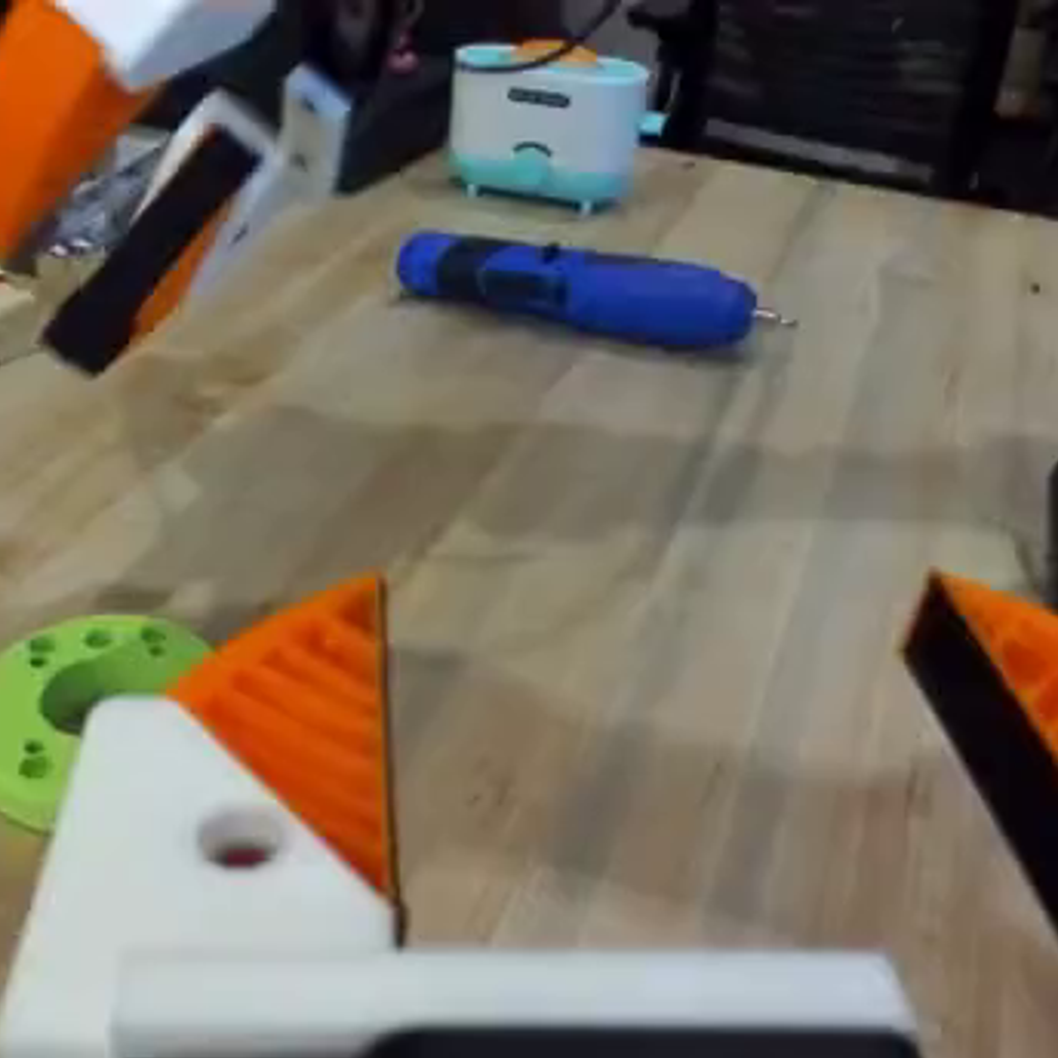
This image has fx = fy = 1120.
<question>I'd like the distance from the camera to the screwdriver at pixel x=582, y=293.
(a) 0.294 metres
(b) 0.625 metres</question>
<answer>b</answer>
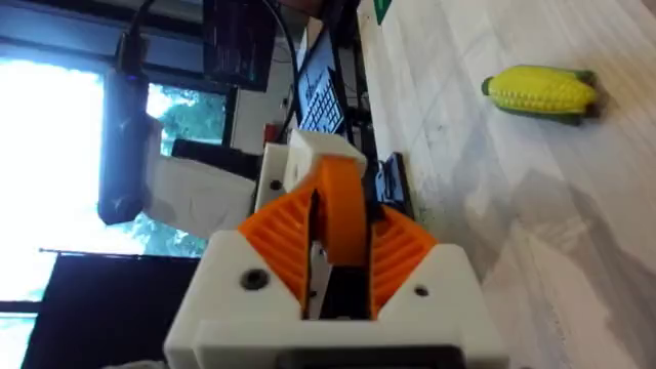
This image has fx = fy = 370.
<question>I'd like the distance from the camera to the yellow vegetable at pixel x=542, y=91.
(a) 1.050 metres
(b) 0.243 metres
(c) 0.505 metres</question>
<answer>b</answer>
